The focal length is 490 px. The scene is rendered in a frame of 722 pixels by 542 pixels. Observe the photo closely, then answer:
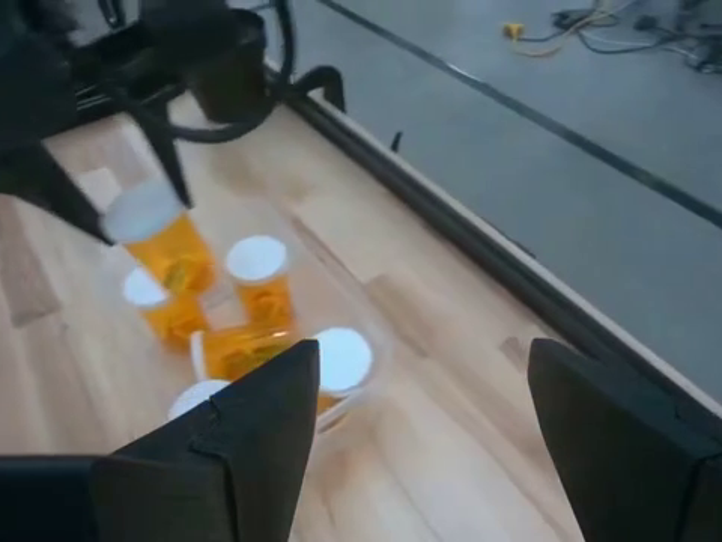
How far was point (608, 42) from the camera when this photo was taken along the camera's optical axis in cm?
250.4

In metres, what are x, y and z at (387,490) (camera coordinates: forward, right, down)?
(0.319, 0.017, 0.144)

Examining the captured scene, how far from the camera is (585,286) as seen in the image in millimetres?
1473

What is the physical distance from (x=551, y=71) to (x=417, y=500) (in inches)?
98.30

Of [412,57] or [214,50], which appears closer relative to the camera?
[214,50]

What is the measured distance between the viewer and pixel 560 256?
156.0 centimetres

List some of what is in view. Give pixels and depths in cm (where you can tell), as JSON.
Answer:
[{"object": "held bottle", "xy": [164, 240], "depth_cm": 28.2}, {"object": "basket", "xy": [352, 398]}]

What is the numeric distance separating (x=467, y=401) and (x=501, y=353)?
0.051 meters

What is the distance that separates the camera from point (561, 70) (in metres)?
2.357

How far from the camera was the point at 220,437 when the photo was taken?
6.3 cm

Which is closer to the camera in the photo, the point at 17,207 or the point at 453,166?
the point at 17,207

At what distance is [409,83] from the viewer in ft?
7.740

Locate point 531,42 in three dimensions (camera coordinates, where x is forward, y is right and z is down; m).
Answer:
(2.568, 0.912, -1.218)

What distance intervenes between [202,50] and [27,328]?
1.061 ft

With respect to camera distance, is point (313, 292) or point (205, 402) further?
point (313, 292)

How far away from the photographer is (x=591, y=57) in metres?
2.412

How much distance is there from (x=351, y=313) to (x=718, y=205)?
180.0 centimetres

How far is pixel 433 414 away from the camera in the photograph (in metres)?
0.350
